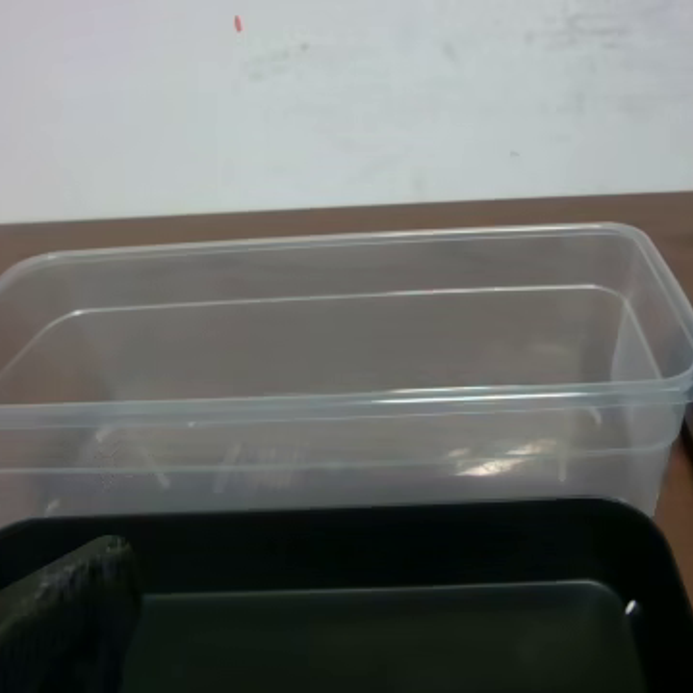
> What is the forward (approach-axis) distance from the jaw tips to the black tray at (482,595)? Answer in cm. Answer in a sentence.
Measured along the approach axis, the fingertips are short of the black tray at (482,595) by 11.5 centimeters.
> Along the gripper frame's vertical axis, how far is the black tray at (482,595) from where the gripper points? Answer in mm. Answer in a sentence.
The up/down offset of the black tray at (482,595) from the tool axis, in the end effector's frame, is 133 millimeters down.
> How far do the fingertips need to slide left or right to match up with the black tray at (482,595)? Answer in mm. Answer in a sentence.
The left-right offset of the black tray at (482,595) with respect to the end effector is 19 millimeters right.
